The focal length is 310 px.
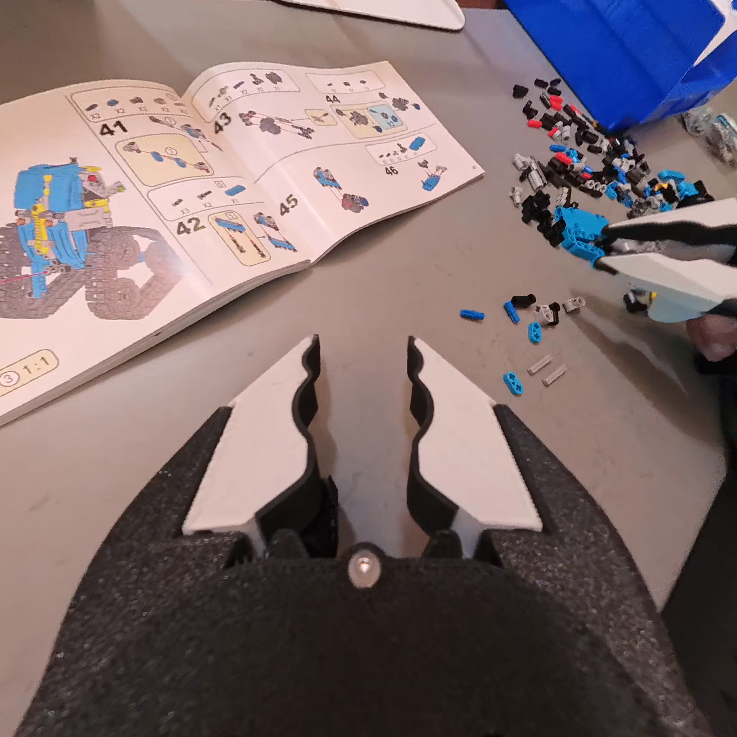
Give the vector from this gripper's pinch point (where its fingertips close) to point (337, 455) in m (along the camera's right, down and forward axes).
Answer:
(-0.015, 0.058, 0.001)

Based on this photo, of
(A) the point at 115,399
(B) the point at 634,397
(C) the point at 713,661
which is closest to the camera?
(A) the point at 115,399

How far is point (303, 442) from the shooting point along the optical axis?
80mm

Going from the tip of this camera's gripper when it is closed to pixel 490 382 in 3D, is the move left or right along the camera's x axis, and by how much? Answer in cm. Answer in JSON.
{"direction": "right", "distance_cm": 7.8}

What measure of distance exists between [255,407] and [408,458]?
0.099m

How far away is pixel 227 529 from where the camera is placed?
6.1 centimetres

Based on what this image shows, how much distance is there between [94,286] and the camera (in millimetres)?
133

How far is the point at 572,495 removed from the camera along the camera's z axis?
0.222 ft

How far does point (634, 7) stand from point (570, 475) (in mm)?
471

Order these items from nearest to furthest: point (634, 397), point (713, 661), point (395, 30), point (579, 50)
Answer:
point (713, 661) → point (634, 397) → point (395, 30) → point (579, 50)

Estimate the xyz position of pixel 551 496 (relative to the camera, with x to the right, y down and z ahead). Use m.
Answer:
(0.040, 0.028, 0.068)

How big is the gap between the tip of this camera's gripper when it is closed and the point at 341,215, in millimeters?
82

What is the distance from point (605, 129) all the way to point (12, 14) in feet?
1.641

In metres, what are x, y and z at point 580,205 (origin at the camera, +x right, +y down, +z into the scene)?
(0.200, -0.154, 0.292)

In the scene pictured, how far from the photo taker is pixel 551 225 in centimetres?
25.4

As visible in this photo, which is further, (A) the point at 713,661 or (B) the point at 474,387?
(A) the point at 713,661

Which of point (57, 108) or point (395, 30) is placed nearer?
point (57, 108)

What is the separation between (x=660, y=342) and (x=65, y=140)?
418mm

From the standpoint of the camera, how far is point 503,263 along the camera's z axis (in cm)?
23.4

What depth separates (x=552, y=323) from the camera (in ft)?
0.745

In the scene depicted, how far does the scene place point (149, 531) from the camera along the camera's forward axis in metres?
0.060

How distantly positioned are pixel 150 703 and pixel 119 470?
0.371 ft

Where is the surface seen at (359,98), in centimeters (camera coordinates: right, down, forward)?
(-0.7, -20.4, 23.3)

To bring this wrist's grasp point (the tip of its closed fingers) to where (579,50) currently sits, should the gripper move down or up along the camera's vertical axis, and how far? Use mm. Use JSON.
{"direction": "up", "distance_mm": 333}

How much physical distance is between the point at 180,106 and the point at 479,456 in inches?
9.23

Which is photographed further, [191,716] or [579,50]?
[579,50]

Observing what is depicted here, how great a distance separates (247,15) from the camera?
226mm
